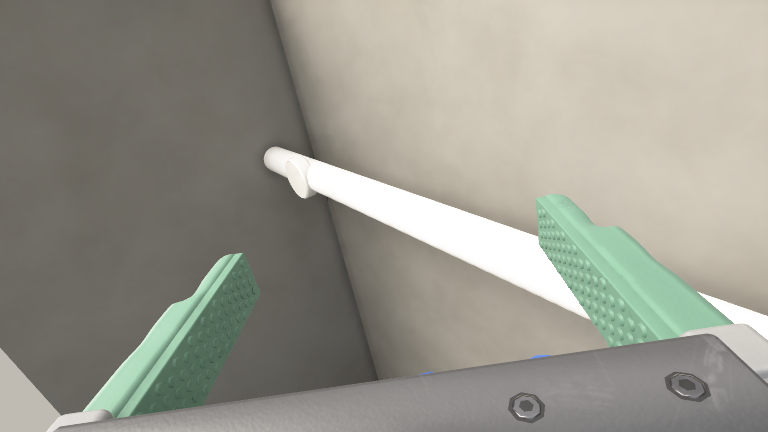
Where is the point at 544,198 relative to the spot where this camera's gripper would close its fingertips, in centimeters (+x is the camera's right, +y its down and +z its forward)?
(5.5, -1.8, -1.3)

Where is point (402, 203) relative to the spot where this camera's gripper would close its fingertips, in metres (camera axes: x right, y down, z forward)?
(0.032, -0.035, 0.569)

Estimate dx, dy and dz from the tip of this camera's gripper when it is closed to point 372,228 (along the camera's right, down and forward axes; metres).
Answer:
(-0.037, 0.025, 1.042)

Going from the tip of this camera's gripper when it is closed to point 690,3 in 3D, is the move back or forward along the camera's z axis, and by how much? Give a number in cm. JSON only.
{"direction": "forward", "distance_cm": 25.2}

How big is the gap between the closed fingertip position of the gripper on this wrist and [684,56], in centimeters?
46.1

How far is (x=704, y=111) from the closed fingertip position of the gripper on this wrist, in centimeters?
46.6

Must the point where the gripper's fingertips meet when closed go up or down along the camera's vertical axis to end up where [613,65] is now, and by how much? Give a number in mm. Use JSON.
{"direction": "up", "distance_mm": 197}

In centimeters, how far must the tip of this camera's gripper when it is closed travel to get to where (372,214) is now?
64.2

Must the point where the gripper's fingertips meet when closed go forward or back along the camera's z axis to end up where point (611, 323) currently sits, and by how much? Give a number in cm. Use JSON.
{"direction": "back", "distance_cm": 5.6}

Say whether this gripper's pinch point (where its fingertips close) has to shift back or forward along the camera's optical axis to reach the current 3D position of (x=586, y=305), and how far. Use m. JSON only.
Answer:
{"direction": "back", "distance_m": 0.043}

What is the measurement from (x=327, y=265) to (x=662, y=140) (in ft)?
3.773

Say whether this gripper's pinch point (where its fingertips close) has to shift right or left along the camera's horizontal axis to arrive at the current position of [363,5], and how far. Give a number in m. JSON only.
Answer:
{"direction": "left", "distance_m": 0.043}

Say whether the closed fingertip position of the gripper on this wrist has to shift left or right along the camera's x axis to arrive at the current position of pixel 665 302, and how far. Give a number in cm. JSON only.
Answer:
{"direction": "right", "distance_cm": 5.6}

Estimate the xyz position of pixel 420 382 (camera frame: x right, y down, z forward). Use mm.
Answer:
(6, 26, 62)

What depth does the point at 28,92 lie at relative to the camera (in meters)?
0.843

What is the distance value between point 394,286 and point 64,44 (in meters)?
1.015

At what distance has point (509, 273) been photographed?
1.790 ft

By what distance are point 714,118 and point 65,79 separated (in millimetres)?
1167

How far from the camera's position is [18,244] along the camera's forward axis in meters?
0.901

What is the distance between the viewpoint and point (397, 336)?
1406 millimetres
